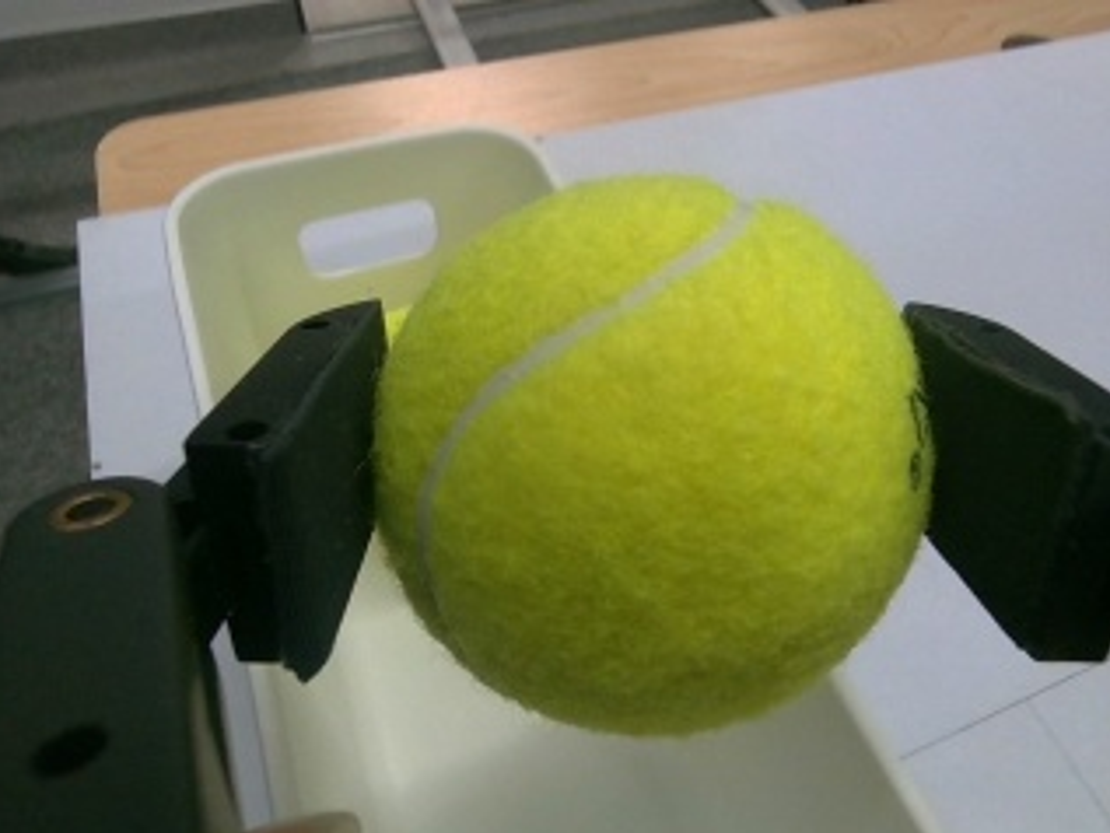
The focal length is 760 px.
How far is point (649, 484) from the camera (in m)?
0.076
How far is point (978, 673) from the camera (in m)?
0.225
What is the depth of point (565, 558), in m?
0.078
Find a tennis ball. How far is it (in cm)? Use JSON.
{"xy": [656, 456], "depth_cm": 7.6}
